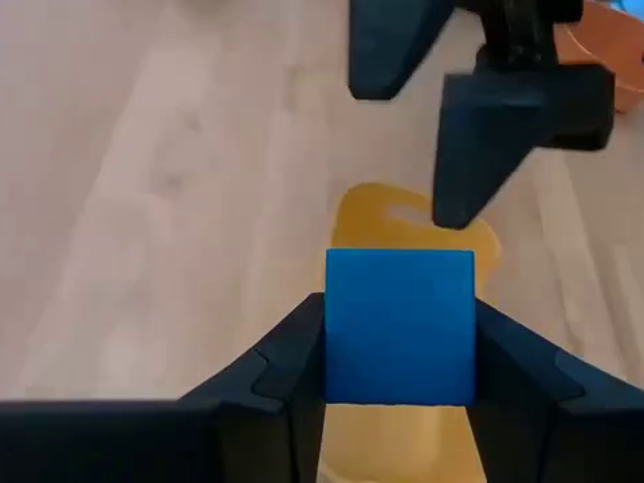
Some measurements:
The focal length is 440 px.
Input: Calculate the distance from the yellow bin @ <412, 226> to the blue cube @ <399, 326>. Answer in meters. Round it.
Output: 0.19
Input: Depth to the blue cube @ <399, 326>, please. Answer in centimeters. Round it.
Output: 8
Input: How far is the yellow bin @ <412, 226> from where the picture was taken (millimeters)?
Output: 267
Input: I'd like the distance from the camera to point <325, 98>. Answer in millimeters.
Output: 348
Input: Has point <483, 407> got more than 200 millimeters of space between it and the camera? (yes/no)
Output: No.
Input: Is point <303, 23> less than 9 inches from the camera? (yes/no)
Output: No.
